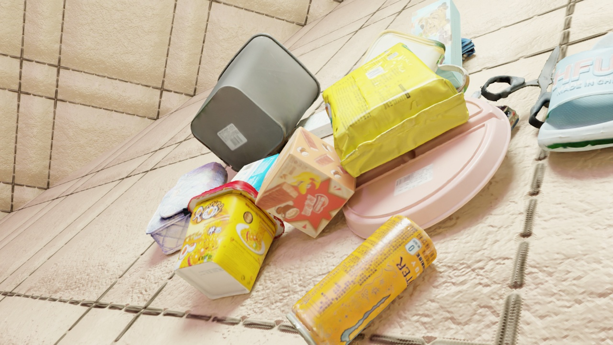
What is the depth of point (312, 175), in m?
0.54
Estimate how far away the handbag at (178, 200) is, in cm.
84.1
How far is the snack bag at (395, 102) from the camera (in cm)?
58.6
